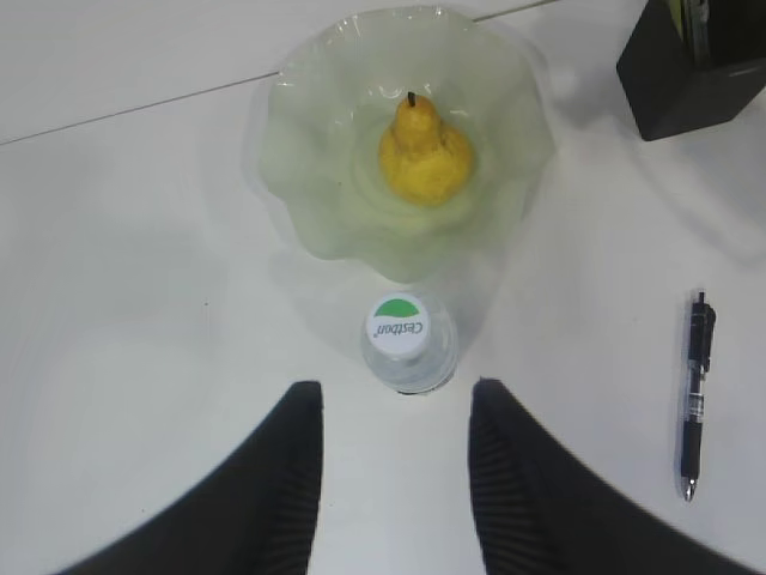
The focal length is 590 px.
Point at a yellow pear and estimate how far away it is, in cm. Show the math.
Location: (424, 155)
Edge pixels: (392, 125), (456, 192)
Size in the image = sqrt((456 - 392)^2 + (192 - 125)^2) = 93 px
Physical size ≈ 7.1 cm
Depth = focal length * physical size / size in the image = 590 * 7.1 / 93 = 45.0 cm
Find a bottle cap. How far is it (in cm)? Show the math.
Location: (397, 326)
Edge pixels: (397, 292), (397, 358)
Size in the image = 358 - 292 = 66 px
Physical size ≈ 3.2 cm
Depth = focal length * physical size / size in the image = 590 * 3.2 / 66 = 28.6 cm
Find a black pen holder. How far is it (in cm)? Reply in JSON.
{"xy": [676, 96], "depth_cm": 41.0}
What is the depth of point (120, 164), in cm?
52.1
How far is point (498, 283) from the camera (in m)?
0.461
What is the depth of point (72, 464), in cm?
46.5
